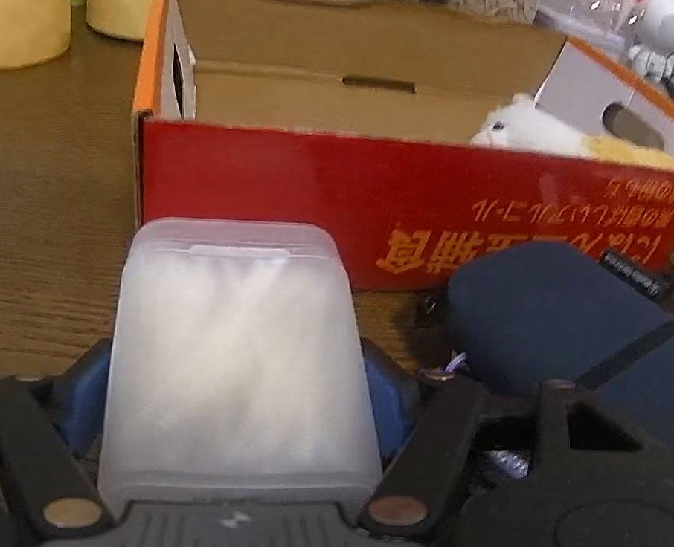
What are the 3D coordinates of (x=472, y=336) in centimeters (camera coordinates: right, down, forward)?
(4.2, 2.0, 17.0)

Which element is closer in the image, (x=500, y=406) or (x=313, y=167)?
(x=500, y=406)

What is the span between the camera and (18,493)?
0.060 meters

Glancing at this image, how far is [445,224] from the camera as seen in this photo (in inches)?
7.91

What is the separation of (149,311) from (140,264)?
15 millimetres

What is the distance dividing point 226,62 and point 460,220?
238 mm

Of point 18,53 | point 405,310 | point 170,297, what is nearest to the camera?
point 170,297

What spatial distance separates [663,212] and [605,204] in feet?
0.147

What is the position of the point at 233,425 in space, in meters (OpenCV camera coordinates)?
(-0.020, 0.031, 0.107)

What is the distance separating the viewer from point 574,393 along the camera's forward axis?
97mm

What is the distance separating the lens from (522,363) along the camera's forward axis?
0.154 meters

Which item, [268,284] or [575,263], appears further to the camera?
[575,263]

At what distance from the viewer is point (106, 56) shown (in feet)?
1.185

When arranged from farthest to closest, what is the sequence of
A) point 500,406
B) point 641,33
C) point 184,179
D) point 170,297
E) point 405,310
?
1. point 641,33
2. point 405,310
3. point 184,179
4. point 170,297
5. point 500,406

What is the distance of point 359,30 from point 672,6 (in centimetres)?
52.2

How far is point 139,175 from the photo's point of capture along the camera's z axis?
0.161 m

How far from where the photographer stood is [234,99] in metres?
0.335

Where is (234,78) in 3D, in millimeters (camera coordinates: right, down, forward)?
(-68, -133, 358)

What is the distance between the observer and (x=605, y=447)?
3.42 inches

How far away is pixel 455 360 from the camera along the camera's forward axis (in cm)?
17.3

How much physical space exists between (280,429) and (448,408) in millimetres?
35

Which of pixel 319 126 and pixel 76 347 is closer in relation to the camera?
pixel 76 347

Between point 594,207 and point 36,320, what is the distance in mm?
221
